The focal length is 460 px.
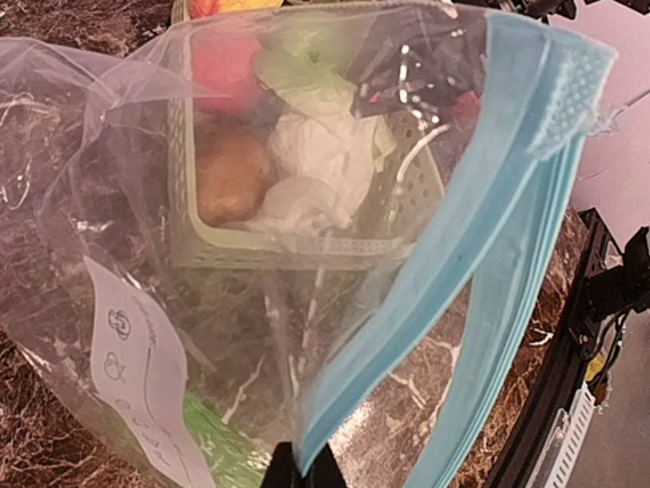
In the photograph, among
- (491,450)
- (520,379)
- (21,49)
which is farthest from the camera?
(520,379)

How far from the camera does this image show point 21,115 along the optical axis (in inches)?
10.62

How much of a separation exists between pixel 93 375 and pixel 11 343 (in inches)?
2.27

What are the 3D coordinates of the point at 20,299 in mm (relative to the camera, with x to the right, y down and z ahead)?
(-190, 38, 241)

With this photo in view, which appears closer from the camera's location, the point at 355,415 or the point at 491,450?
the point at 355,415

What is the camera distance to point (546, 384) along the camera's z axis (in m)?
0.478

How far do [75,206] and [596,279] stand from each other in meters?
0.630

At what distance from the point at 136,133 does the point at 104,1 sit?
0.188m

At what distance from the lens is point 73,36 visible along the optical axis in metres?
0.328

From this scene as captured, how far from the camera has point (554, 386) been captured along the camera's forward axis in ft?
1.590

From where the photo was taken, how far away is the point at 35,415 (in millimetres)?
225

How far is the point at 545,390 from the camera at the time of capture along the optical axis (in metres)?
0.472

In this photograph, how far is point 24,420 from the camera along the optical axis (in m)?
0.220

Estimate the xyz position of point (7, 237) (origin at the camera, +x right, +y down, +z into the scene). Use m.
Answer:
(-0.205, -0.002, 0.246)

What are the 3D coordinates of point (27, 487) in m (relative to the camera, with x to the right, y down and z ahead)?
(-0.174, 0.150, 0.205)

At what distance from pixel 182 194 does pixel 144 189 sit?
1.09 inches

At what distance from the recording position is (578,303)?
56.1cm

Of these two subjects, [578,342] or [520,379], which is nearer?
[520,379]

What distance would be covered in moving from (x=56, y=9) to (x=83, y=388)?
0.330 meters

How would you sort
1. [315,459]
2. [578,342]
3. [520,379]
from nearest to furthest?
[315,459]
[520,379]
[578,342]

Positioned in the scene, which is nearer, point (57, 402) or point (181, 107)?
point (57, 402)

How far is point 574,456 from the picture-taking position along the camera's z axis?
0.460m

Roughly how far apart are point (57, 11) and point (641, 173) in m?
0.853
